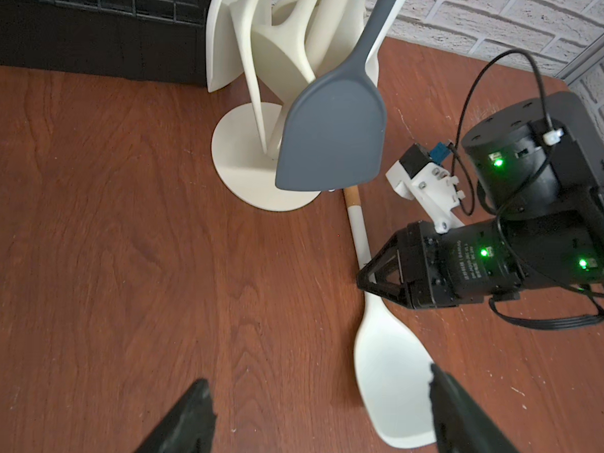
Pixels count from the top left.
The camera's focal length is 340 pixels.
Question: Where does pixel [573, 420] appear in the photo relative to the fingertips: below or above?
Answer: Below

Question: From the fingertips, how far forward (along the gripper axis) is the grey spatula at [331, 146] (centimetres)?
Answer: About 18.9 centimetres

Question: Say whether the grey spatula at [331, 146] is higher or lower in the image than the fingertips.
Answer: Higher

